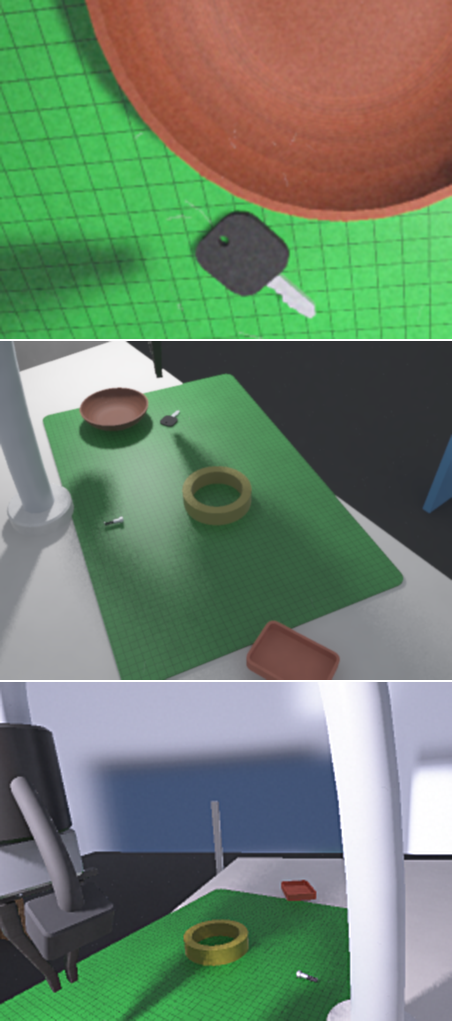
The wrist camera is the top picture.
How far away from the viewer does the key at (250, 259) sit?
That's 7.5 in.

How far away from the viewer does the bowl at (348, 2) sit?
That's 6.1 in.

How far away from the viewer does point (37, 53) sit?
That's 7.2 in.

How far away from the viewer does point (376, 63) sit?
That's 6.2 in.

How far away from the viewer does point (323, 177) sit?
That's 6.2 in.

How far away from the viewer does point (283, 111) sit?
That's 6.5 in.

